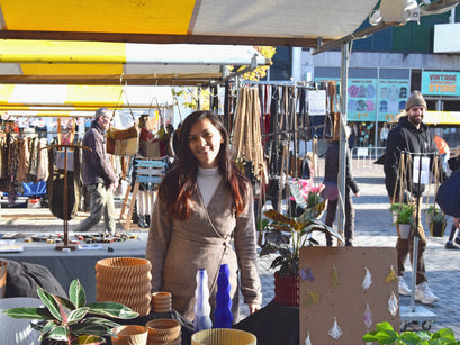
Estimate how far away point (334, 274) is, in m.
2.066
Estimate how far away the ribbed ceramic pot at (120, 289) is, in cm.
202.1
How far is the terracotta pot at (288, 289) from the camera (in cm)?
225.0
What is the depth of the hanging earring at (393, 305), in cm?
204.5
